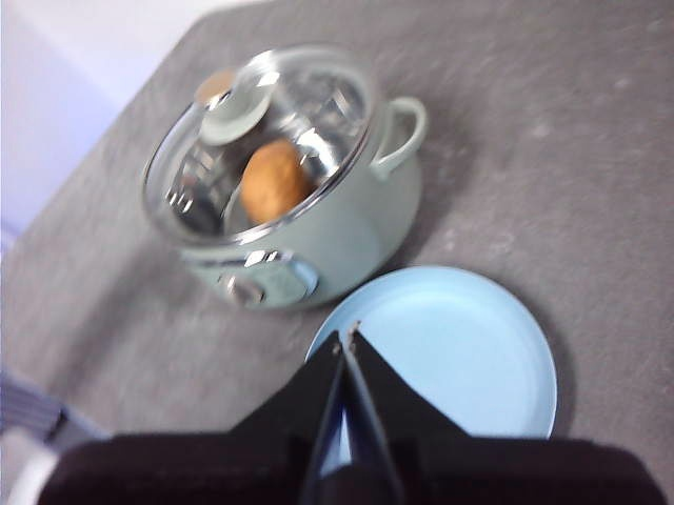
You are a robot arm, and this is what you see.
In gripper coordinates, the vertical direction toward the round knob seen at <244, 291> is down.
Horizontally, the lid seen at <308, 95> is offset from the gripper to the left.
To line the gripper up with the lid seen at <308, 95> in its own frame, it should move 3.7 cm to the left and 4.6 cm up.
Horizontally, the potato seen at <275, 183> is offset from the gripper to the left.
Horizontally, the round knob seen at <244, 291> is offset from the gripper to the left.
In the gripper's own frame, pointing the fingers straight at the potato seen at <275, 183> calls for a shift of 6.4 cm to the left and 2.8 cm down.
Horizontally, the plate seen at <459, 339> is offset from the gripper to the right.
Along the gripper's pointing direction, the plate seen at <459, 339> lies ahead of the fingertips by 21.9 cm.
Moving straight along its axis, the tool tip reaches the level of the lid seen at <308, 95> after 39.0 cm.
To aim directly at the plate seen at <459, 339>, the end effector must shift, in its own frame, down.
